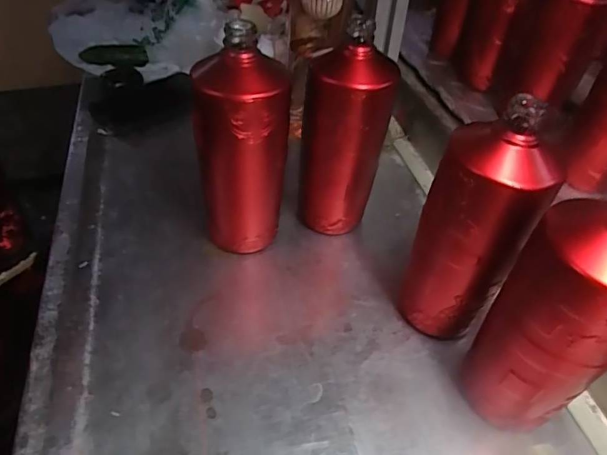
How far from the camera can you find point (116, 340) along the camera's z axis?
0.404 metres

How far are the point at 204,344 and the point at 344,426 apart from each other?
136 millimetres

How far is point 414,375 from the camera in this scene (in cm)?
41.0

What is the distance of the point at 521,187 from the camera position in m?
0.325

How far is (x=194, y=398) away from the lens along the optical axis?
375 mm

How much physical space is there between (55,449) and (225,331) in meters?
0.153

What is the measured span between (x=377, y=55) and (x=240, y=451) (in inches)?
14.11

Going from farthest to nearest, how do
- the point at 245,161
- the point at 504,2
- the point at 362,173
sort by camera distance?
1. the point at 504,2
2. the point at 362,173
3. the point at 245,161

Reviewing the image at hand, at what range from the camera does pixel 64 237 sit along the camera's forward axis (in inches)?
18.90

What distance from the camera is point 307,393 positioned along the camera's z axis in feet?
1.263

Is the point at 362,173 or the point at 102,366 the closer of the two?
the point at 102,366

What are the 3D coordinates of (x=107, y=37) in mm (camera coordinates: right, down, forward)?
(-341, -330, 821)

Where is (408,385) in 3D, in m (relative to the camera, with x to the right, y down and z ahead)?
(0.089, 0.135, 0.402)

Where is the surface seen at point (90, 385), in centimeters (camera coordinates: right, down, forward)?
(-16.7, 12.4, 37.1)

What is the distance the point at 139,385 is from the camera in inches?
14.82

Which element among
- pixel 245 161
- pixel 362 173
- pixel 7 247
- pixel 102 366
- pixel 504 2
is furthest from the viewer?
pixel 504 2

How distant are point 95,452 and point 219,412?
9.0 cm

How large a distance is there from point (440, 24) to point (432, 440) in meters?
0.798

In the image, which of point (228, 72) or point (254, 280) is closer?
point (228, 72)

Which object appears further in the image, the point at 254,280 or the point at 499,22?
the point at 499,22

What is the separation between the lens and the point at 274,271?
1.594ft

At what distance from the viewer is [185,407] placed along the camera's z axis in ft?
1.206

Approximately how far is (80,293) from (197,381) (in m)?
0.143
